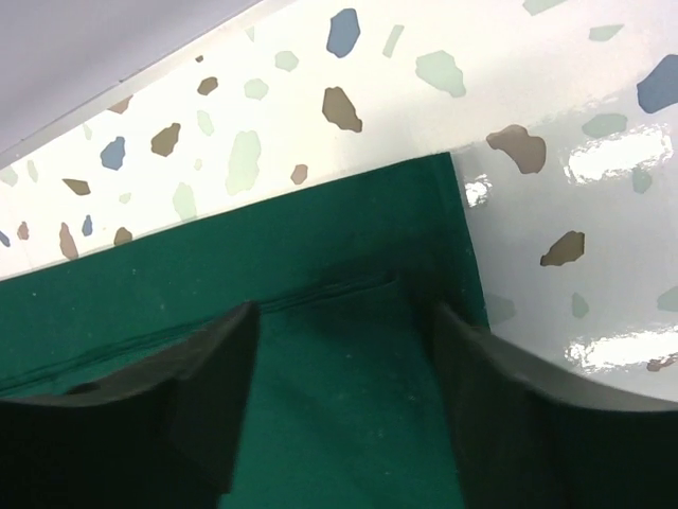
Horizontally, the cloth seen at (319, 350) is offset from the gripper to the left.
